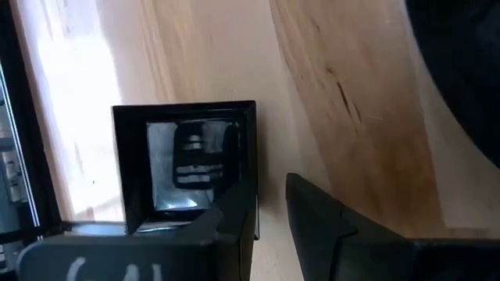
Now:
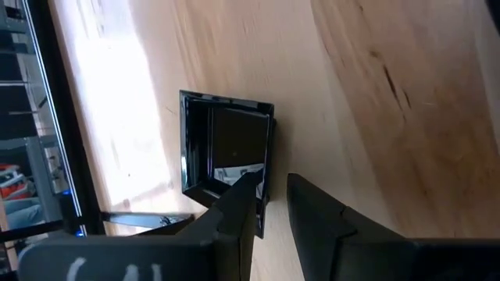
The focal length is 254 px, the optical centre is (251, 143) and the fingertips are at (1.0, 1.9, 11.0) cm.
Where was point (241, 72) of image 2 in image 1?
[208, 80]
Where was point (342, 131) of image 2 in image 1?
[302, 143]
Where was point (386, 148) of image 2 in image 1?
[340, 158]
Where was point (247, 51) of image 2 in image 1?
[213, 59]
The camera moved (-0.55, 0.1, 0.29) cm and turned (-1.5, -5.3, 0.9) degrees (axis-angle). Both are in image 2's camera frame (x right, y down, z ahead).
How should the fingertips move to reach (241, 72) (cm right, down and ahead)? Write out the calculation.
Match in image 1: (208, 80)
Lens distortion: small
Without the rotation = (208, 80) rotated by (1.5, 5.3, -0.9) degrees = (231, 74)
Parallax in x = 231 − 241 = -10 px
Pixels from centre = 231 − 251 = -20 px
Depth = (focal length × move right − pixels from centre × move ahead) ÷ parallax = (254 × (-0.55) − (-20) × 0.29) ÷ (-10) = (-139.7 − (-5.8)) ÷ (-10) = -133.9 ÷ (-10) = 13.4 cm
Right of the camera = (x − centre x) × depth ÷ focal length = (241 − 251) × 13.4 ÷ 254 = -0.5 cm
Down from the camera = (y − centre y) × depth ÷ focal length = (72 − 143) × 13.4 ÷ 254 = -3.7 cm
From the fingertips = (right, down, depth) − fingertips = (-0.5, -3.7, 13.4) − (1.0, 1.9, 11.0) = (-1.5, -5.6, 2.4) cm
Between the fingers? no
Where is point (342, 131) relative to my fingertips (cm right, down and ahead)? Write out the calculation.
Match in image 1: (302, 143)
Lens distortion: small
Without the rotation = (302, 143) rotated by (1.5, 5.3, -0.9) degrees = (327, 135)
Parallax in x = 327 − 342 = -15 px
Pixels from centre = 327 − 251 = 76 px
Depth = (focal length × move right − pixels from centre × move ahead) ÷ parallax = (254 × (-0.55) − 76 × 0.29) ÷ (-15) = (-139.7 − 22.04) ÷ (-15) = -161.74 ÷ (-15) = 10.8 cm
Right of the camera = (x − centre x) × depth ÷ focal length = (342 − 251) × 10.8 ÷ 254 = 3.9 cm
Down from the camera = (y − centre y) × depth ÷ focal length = (131 − 143) × 10.8 ÷ 254 = -0.5 cm
From the fingertips = (right, down, depth) − fingertips = (3.9, -0.5, 10.8) − (1.0, 1.9, 11.0) = (2.9, -2.4, -0.2) cm
Between the fingers? no
